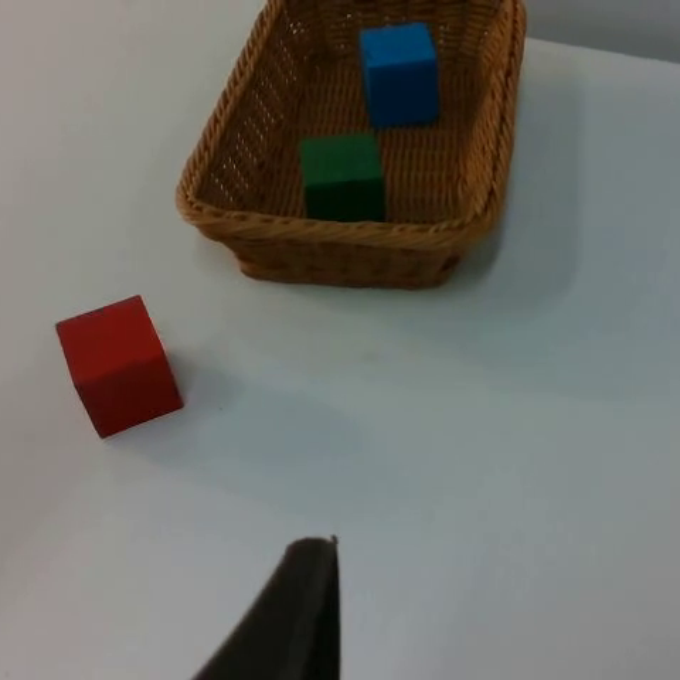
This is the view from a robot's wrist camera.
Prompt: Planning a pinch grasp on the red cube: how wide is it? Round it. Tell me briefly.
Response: About 5 cm, judging by the image.

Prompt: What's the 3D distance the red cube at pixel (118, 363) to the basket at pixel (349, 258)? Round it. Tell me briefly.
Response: About 15 cm.

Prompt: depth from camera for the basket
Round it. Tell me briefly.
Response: Around 52 cm.

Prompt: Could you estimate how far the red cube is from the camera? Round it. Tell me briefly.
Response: It's about 46 cm away.

